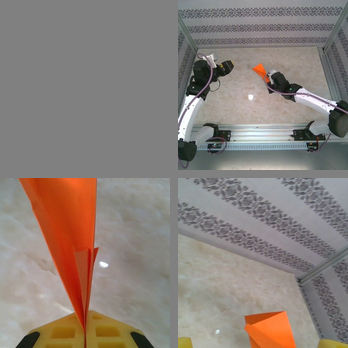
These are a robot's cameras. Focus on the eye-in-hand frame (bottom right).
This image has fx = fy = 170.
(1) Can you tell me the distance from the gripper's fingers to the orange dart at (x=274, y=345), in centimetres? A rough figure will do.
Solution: approximately 20 centimetres
